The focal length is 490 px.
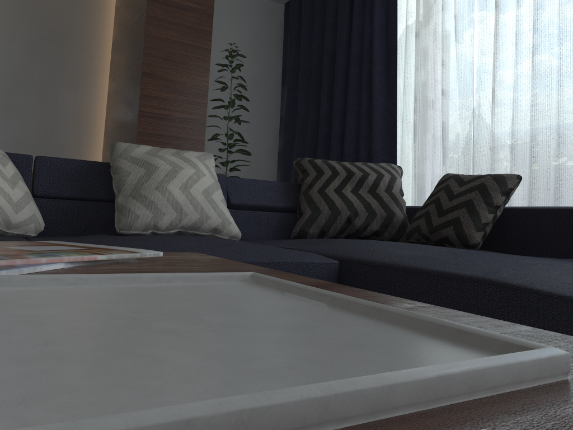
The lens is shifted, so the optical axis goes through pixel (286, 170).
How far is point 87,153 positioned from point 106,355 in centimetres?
413

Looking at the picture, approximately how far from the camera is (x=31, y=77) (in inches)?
151

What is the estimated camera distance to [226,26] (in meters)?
4.62

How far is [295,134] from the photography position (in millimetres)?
4639

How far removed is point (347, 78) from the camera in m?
4.02

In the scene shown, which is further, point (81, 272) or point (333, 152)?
point (333, 152)

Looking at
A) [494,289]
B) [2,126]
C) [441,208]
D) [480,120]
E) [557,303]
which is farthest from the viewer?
[2,126]

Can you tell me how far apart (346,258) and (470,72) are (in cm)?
197

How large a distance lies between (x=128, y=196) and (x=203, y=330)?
5.54 feet

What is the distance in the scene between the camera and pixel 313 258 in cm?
151

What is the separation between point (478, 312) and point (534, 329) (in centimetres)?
87

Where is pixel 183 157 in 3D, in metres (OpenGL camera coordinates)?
(-0.43, 0.06, -2.08)

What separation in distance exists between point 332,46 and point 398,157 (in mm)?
1251

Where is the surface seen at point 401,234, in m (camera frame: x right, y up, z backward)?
(0.55, -0.30, -2.35)

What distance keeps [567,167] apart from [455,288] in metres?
1.68

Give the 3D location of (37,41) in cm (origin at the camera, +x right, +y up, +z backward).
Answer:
(-196, 101, -388)

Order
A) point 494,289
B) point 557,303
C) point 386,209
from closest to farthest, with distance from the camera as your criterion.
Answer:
1. point 557,303
2. point 494,289
3. point 386,209

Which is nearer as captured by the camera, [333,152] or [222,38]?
[333,152]

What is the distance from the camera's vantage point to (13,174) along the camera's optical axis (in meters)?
1.72

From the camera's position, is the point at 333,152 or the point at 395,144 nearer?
the point at 395,144

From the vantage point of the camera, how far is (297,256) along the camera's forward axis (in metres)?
1.49

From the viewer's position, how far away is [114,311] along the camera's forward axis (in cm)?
29

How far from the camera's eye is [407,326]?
11.4 inches
